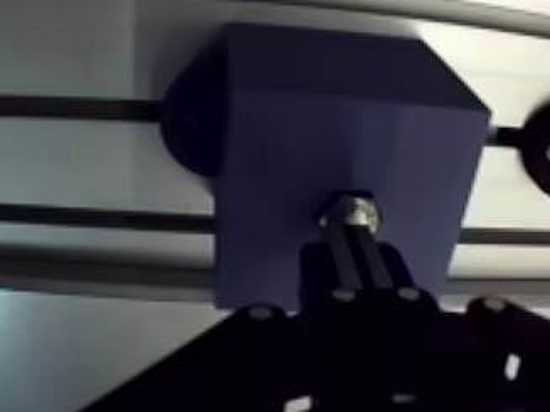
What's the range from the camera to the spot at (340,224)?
approx. 176 millimeters
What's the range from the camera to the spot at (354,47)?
approx. 214 millimeters
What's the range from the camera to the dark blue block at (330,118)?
approx. 175 millimeters
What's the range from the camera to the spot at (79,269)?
approx. 276 millimeters
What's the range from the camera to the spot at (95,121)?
approx. 242 millimeters
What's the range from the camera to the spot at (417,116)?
approx. 177 millimeters
